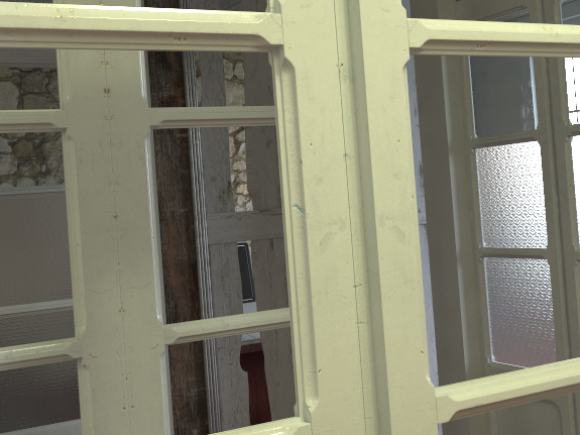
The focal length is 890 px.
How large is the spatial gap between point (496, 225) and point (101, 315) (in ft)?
6.86

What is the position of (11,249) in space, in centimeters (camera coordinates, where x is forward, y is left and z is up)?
(313, 97, -11)

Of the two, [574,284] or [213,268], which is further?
[213,268]

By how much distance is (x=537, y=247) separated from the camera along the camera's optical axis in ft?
10.7

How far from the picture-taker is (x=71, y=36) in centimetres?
85

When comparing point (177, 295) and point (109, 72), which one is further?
point (177, 295)

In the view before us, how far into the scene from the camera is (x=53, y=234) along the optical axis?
126 inches

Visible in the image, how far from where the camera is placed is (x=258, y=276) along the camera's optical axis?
3595 mm

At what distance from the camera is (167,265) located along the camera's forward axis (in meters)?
3.40

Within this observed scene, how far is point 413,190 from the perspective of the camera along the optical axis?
3.41ft

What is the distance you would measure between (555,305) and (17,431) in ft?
6.36

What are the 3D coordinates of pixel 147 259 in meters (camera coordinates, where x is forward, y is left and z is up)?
(1.77, 0.28, -0.08)

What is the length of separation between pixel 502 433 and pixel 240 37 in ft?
9.61

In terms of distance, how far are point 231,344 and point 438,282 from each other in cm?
87

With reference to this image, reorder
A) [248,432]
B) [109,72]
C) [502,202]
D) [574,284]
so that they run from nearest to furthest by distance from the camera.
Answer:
1. [248,432]
2. [109,72]
3. [574,284]
4. [502,202]

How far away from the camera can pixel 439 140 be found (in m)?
3.57

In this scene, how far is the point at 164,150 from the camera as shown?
134 inches

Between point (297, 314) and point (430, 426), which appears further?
point (430, 426)

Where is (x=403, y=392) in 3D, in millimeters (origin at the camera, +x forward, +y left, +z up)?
(1017, -129, -197)

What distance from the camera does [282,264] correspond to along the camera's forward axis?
3.65 meters

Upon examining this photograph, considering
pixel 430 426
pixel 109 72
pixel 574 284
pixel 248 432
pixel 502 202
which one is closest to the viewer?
pixel 248 432

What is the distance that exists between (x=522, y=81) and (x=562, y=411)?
3.93ft

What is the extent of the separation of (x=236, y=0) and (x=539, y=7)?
351 cm
